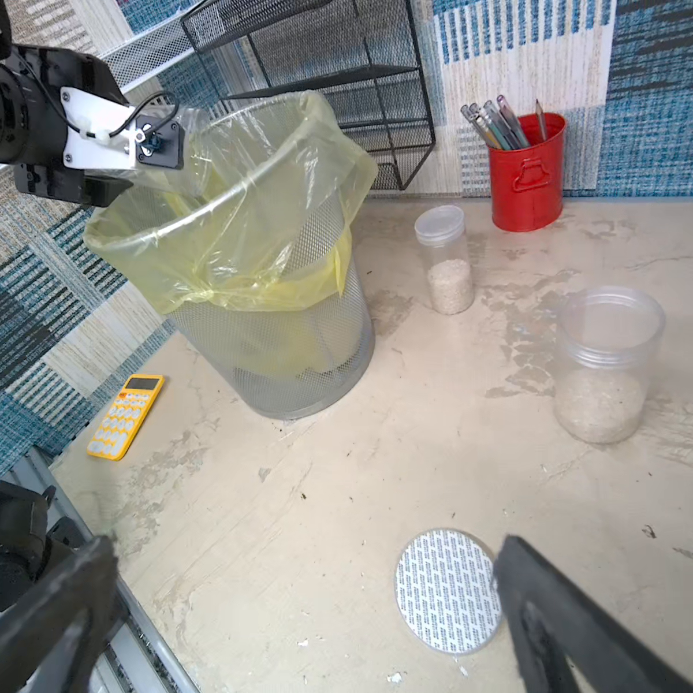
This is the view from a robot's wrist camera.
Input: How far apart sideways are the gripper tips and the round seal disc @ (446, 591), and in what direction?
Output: Right 4.4 in
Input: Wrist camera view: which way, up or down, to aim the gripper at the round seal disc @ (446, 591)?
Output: Down
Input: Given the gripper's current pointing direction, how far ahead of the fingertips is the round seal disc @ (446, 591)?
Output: 5.5 in
